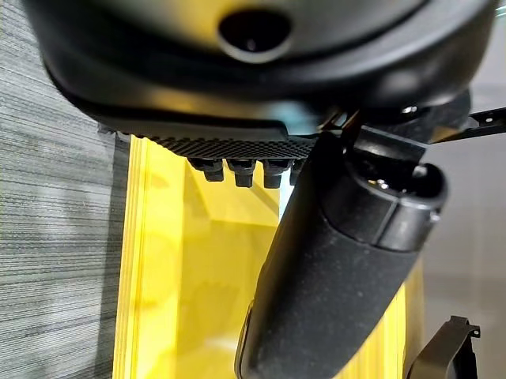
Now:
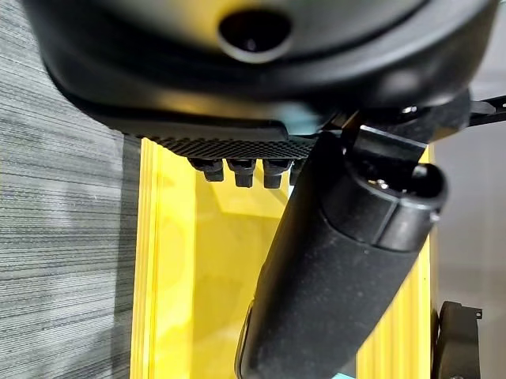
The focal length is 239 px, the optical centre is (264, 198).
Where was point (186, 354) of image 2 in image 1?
[171, 362]
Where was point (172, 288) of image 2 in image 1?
[158, 295]
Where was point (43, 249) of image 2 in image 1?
[28, 255]
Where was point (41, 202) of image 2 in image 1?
[28, 208]
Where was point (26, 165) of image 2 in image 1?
[14, 171]
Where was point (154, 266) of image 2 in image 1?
[139, 273]
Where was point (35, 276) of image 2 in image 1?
[20, 282]
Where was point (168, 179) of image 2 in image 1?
[154, 186]
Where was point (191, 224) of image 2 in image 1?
[179, 231]
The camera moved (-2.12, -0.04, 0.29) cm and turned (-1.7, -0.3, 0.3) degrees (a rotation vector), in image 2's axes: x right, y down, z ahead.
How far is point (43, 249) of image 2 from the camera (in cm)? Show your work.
Same point in image 1: (28, 255)
Lens distortion: small
Corrected for the turn = (28, 255) rotated by (1.7, 0.3, -0.3) degrees = (32, 248)
Shift in x = 32 − 43 = -11 px
Pixels from centre = 32 − 264 = -232 px
Depth = (focal length × move right − pixels from centre × move ahead) / shift = (239 × (-2.12) − (-232) × 0.29) / (-11) = (-506.68 − (-67.28)) / (-11) = -439.4 / (-11) = 39.9 cm
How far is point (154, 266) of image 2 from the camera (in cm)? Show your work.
Same point in image 1: (139, 273)
Lens distortion: small
Corrected for the turn = (139, 273) rotated by (1.7, 0.3, -0.3) degrees = (142, 266)
Shift in x = 142 − 154 = -12 px
Pixels from centre = 142 − 264 = -122 px
Depth = (focal length × move right − pixels from centre × move ahead) / shift = (239 × (-2.12) − (-122) × 0.29) / (-12) = (-506.68 − (-35.38)) / (-12) = -471.3 / (-12) = 39.3 cm
